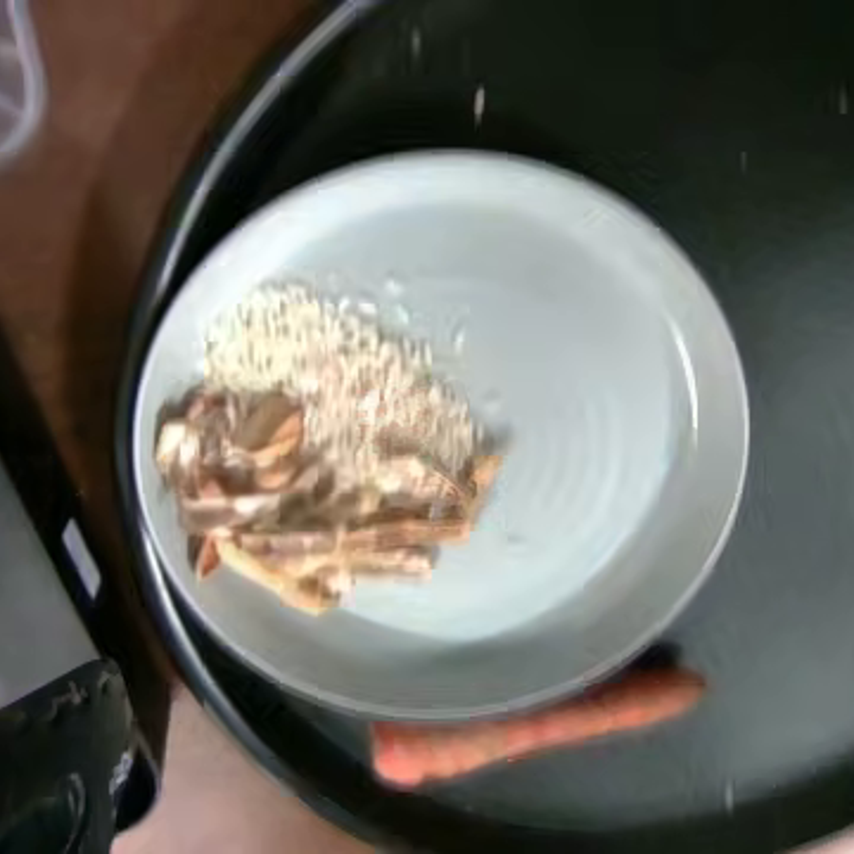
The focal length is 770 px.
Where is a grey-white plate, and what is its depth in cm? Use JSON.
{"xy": [499, 259], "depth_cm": 22.8}
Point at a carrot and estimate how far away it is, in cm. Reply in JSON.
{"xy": [421, 750], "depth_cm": 27.2}
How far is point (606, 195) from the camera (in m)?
0.21
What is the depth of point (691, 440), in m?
0.26
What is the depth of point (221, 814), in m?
0.30
